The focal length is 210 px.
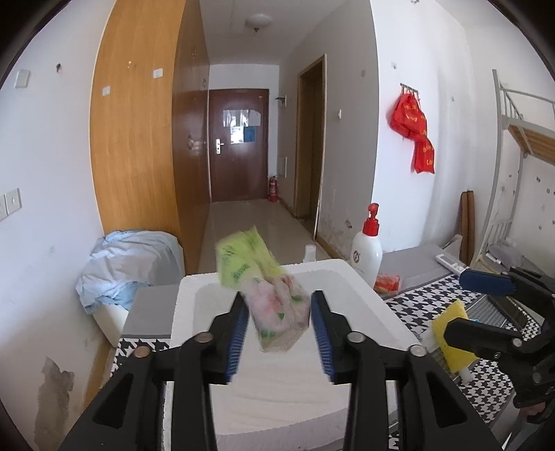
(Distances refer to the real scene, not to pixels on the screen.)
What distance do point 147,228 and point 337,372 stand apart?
1.433 meters

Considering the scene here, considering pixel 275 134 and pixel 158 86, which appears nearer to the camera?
pixel 158 86

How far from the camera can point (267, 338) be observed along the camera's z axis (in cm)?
9.9

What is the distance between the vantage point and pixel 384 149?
1230 mm

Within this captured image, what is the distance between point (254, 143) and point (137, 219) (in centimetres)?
283.3

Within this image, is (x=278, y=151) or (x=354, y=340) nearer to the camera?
(x=354, y=340)

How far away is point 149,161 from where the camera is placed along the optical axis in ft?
3.356

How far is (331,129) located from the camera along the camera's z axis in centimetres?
174.3

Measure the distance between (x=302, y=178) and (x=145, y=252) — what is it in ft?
7.360

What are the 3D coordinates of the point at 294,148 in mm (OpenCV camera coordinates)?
(214, -1275, 2728)

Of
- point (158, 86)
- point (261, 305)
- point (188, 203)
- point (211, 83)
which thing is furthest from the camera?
point (211, 83)

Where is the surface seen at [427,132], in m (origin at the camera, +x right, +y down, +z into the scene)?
(1.194, -0.878, 1.236)

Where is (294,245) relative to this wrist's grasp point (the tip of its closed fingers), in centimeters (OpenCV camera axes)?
(16.4, 1.2, 216.2)

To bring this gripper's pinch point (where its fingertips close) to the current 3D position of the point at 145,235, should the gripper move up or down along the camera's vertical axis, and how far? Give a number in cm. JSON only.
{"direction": "up", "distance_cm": 7.0}

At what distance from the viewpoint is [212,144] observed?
3.276 m

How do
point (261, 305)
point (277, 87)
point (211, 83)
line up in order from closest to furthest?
1. point (261, 305)
2. point (211, 83)
3. point (277, 87)

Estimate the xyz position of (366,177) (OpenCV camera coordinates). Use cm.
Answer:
(62.5, -45.7, 139.7)

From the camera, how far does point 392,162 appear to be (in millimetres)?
1289

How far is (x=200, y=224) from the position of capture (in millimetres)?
2203

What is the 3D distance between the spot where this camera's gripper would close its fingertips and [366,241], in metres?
0.256

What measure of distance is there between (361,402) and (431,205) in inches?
81.50

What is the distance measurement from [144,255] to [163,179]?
46.1 centimetres

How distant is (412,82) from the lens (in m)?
1.027

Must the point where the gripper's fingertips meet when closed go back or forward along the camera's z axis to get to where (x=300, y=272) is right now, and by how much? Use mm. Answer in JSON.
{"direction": "forward", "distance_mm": 89}

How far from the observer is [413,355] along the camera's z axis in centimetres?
6.2

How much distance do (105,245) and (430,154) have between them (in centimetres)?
236.2
